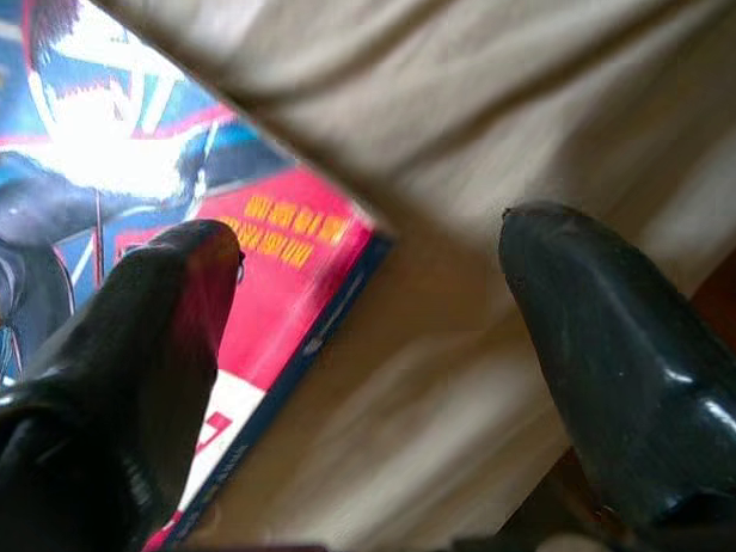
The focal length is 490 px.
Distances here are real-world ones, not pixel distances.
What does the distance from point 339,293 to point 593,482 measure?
0.07 metres

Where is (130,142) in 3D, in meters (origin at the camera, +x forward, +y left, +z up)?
(0.142, 0.071, 0.040)

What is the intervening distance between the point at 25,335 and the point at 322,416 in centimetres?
10.5

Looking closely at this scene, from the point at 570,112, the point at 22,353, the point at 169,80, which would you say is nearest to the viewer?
the point at 570,112

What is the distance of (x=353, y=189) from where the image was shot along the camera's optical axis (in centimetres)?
13.1

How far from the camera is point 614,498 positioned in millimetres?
67

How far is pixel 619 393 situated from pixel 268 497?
12.9 centimetres

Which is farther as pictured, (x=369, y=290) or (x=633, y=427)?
(x=369, y=290)

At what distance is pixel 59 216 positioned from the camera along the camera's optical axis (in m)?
0.14

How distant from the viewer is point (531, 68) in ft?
0.38

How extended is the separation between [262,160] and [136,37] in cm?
5.7

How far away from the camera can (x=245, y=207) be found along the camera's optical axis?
132 millimetres

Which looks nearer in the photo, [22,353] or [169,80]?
[169,80]

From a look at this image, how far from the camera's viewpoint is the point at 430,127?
12.4 centimetres

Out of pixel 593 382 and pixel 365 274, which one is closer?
pixel 593 382

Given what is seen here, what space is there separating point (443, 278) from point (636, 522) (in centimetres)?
7.8

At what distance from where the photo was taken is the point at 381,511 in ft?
0.51

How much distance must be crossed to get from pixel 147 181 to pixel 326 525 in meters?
0.12

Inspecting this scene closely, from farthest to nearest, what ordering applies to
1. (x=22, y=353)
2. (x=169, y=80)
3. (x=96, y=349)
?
(x=22, y=353) → (x=169, y=80) → (x=96, y=349)

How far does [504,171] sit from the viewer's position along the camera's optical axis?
4.90 inches

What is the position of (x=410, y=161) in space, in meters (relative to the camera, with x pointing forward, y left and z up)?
(0.127, -0.011, 0.031)

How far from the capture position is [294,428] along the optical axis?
0.15m

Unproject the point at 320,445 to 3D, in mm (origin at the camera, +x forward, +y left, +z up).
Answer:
(152, 15, -54)
